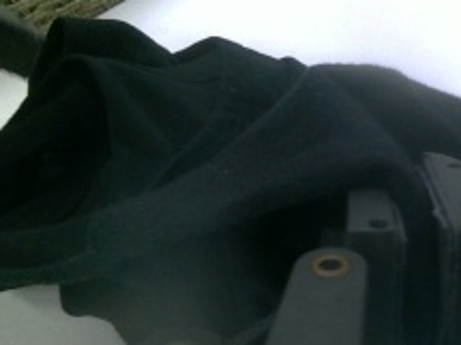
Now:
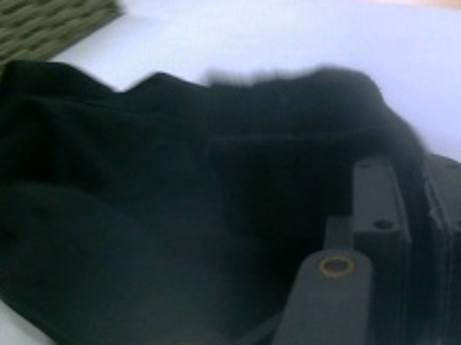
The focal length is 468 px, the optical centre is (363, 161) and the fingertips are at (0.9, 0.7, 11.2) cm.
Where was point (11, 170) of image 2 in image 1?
[57, 135]
